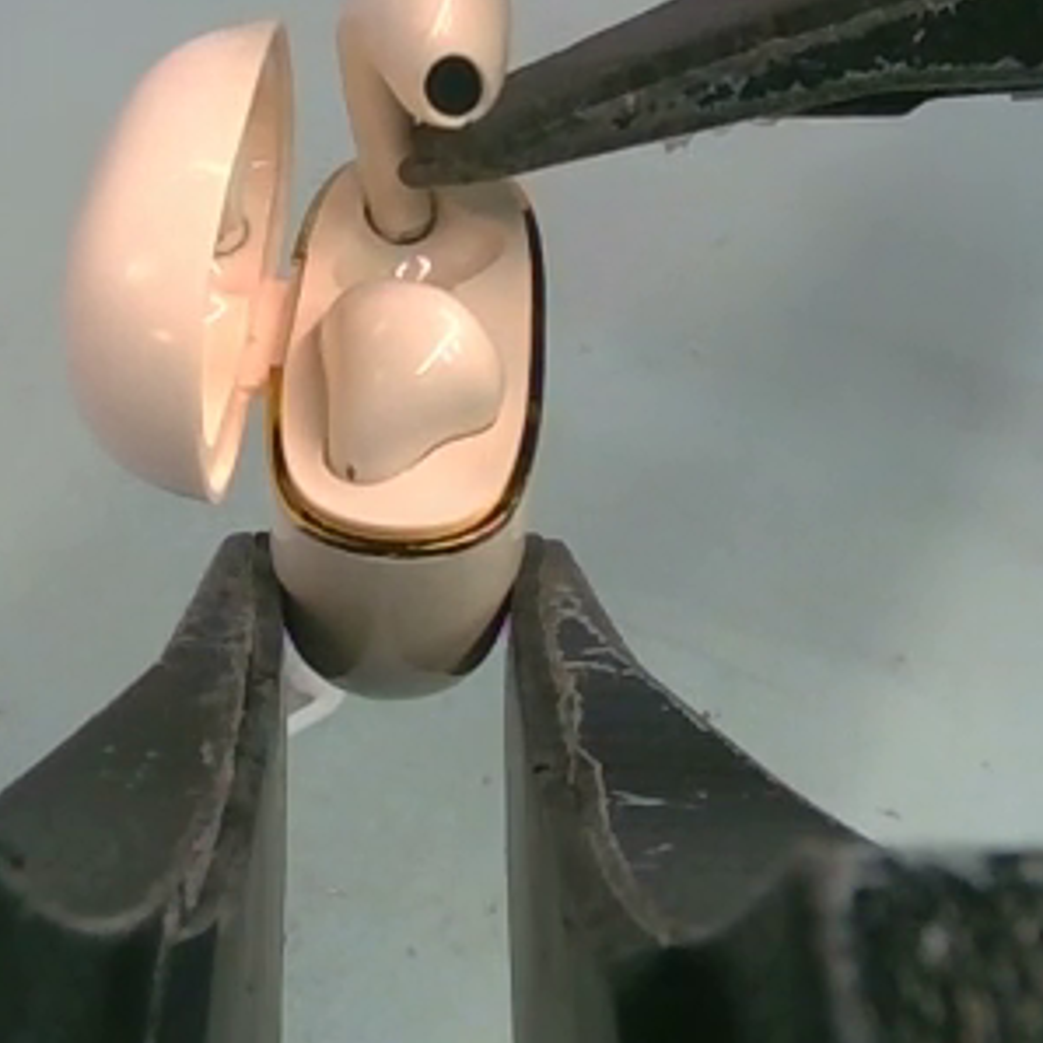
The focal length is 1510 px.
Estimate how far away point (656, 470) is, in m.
0.556
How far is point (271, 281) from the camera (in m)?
0.128
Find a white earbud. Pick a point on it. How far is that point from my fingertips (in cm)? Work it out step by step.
Where the fingertips would meet: pixel (416, 565), depth ≈ 14.9 cm
White earbud: pixel (425, 22), depth ≈ 12.5 cm
Forward = object depth − fingertip depth = 12.5 − 14.9 = -2.4 cm
Right of the fingertips ≈ 0.1 cm
Down from the fingertips ≈ -4.8 cm
Straight-line distance = √(forward² + right² + down²) = √((-2.4)² + 0.1² + (-4.8)²) = 5.4 cm
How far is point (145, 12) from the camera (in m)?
0.856
